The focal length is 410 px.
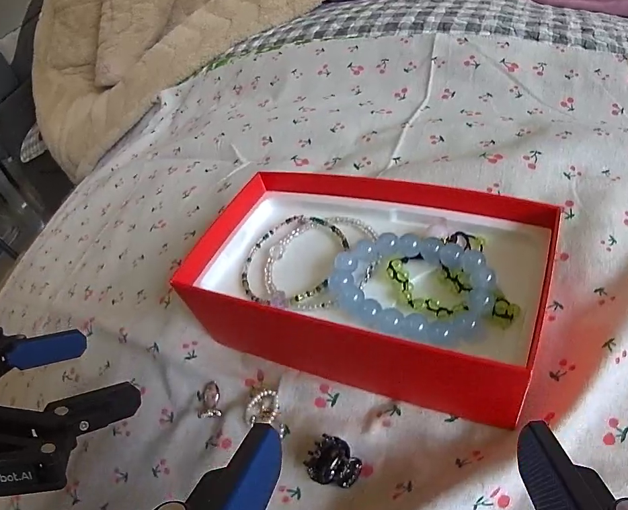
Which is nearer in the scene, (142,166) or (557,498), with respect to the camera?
(557,498)

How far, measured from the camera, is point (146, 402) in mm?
236

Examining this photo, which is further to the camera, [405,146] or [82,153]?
[82,153]

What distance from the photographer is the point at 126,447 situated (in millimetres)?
218

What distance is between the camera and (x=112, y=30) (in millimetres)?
650

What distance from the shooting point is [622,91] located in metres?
0.28

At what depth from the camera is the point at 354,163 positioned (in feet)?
1.05

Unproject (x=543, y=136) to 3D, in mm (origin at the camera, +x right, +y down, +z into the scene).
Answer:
(164, -95, 266)

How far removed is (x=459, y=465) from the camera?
15.6 cm

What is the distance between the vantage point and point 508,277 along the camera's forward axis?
172mm

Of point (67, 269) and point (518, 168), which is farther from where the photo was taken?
point (67, 269)

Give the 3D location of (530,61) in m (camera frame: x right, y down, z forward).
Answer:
(0.192, -0.196, 0.328)

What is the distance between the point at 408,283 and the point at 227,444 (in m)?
0.13

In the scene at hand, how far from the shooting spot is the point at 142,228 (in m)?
0.36

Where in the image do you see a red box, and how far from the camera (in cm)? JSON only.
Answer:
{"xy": [372, 359], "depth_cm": 16.5}

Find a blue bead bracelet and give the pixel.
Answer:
(419,286)

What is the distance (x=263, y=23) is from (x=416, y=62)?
0.997 feet

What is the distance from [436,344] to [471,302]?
0.077 feet

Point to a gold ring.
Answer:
(210, 399)

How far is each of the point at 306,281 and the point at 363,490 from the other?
0.348 ft
